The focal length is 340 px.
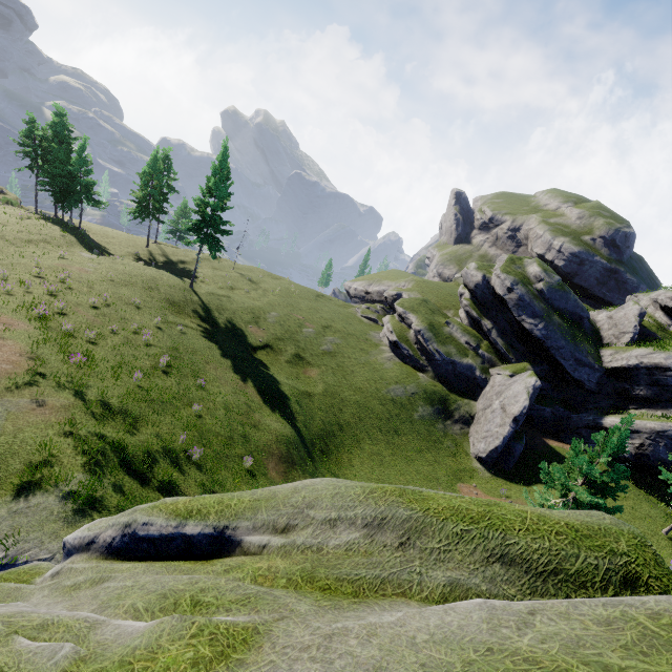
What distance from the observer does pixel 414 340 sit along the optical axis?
132ft

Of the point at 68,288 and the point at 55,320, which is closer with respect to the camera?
the point at 55,320

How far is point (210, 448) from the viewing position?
700 inches

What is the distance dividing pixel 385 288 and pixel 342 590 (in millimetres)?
55559

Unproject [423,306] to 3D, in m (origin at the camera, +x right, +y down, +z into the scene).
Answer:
(11.33, -3.87, 43.44)

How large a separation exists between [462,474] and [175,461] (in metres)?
23.4

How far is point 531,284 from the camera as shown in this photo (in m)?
36.1

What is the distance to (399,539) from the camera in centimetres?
299

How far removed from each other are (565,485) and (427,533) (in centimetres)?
1784

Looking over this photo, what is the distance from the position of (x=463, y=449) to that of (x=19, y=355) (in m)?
32.4

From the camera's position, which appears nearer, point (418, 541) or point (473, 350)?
point (418, 541)

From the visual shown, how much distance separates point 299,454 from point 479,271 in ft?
101

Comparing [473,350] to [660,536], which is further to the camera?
[473,350]

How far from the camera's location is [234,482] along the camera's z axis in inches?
653

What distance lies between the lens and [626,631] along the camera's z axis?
165cm

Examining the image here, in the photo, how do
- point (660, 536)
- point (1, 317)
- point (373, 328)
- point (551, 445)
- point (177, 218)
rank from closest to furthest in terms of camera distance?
point (1, 317) → point (660, 536) → point (551, 445) → point (373, 328) → point (177, 218)

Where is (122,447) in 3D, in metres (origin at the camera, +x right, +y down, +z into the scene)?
(-8.19, 4.28, 12.88)

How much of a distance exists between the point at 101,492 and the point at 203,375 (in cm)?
1424

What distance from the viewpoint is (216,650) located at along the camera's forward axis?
2.10 meters

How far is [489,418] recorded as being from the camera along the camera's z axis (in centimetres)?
3178

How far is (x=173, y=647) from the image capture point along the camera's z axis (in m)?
2.17

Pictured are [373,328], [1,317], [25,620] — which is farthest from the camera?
[373,328]

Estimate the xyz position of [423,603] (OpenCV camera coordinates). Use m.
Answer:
(0.68, 2.06, 2.59)
